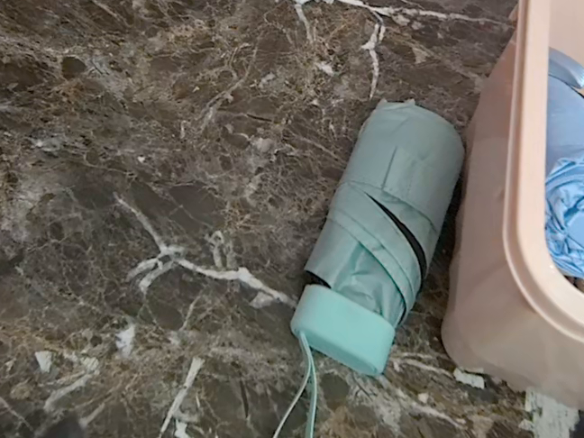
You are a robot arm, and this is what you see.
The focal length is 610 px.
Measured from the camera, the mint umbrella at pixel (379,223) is 34.9 centimetres away.
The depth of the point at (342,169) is 40.4 centimetres.
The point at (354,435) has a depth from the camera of 34.1 centimetres.
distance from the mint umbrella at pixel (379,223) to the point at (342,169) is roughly 6.7 centimetres
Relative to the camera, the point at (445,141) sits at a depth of 38.1 centimetres.
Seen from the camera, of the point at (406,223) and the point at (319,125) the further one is the point at (319,125).
